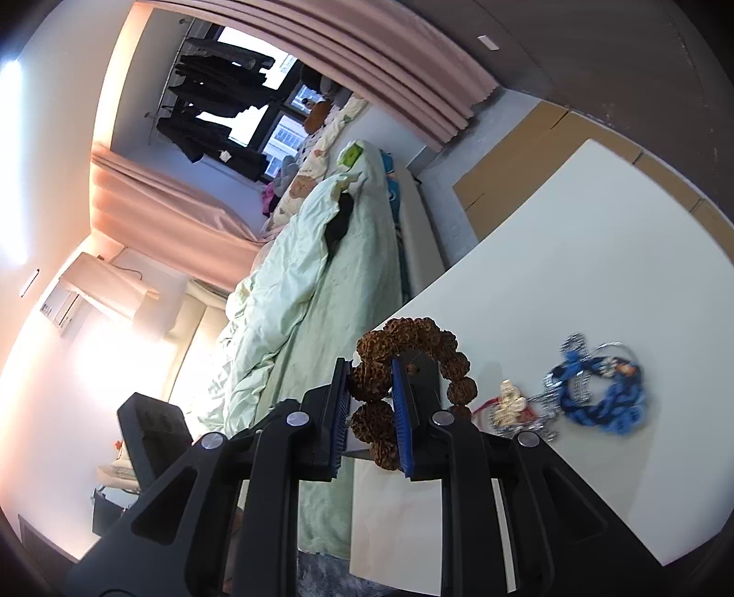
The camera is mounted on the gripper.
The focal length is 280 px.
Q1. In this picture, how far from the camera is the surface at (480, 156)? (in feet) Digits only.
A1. 3.9

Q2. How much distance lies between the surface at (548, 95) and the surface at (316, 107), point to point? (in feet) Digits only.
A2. 5.9

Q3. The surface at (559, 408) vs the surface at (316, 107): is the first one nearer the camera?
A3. yes

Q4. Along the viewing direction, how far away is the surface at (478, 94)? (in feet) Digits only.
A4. 4.0

